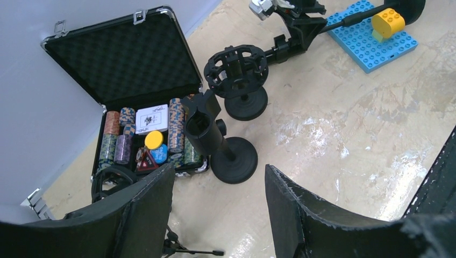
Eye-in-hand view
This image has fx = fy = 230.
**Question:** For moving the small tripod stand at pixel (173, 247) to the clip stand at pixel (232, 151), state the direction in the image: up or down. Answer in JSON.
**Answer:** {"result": "up"}

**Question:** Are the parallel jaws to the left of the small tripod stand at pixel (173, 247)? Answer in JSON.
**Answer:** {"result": false}

